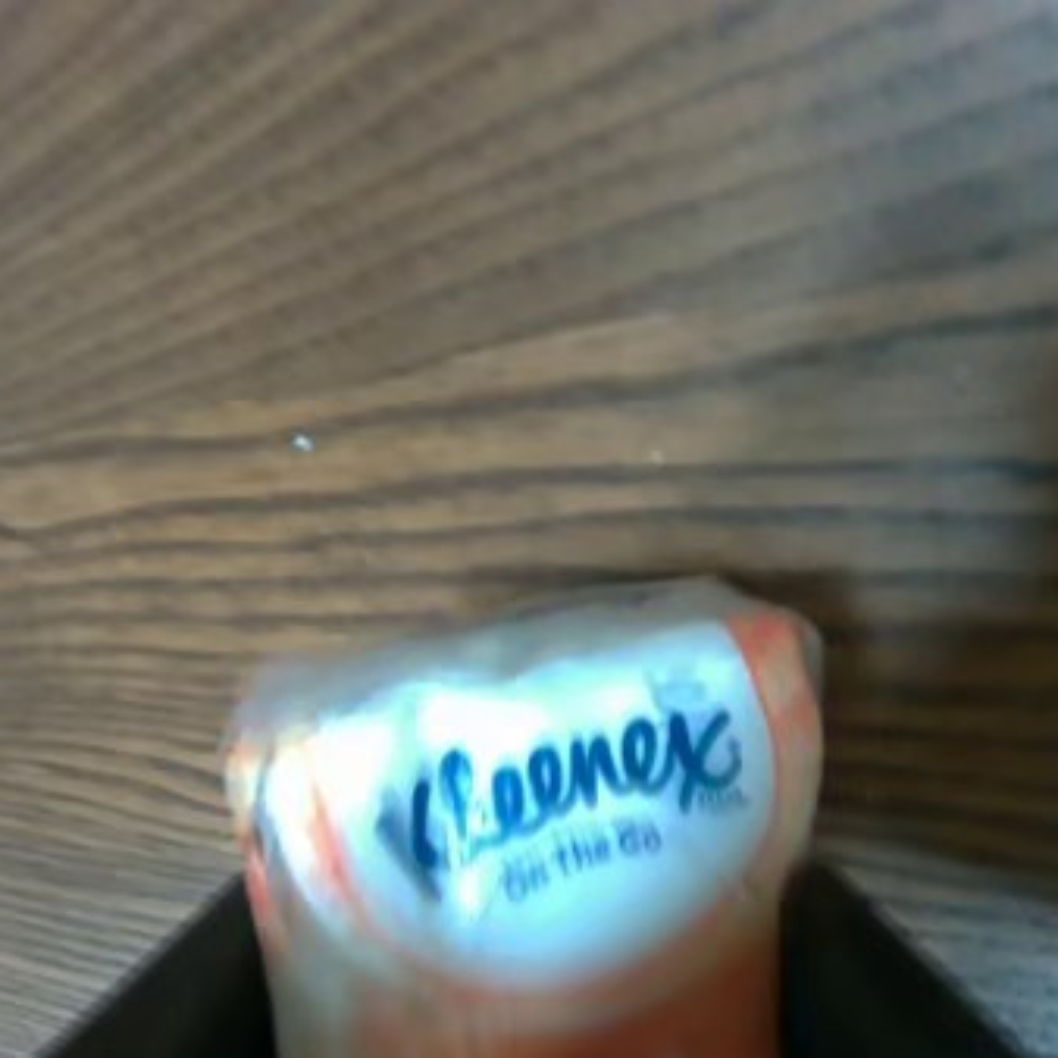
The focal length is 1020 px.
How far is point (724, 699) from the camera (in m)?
0.084
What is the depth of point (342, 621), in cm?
14.5
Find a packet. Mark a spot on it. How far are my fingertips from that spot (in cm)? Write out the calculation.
Where the fingertips would meet: pixel (509, 925), depth ~ 9.5 cm
Packet: pixel (521, 784), depth ~ 7.7 cm
Forward = object depth - fingertip depth = 7.7 - 9.5 = -1.8 cm
Right of the fingertips ~ 0.1 cm
Down from the fingertips ~ -1.7 cm
Distance = sqrt(forward**2 + right**2 + down**2) = sqrt((-1.8)**2 + 0.1**2 + (-1.7)**2) = 2.5 cm
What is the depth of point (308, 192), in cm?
13.6
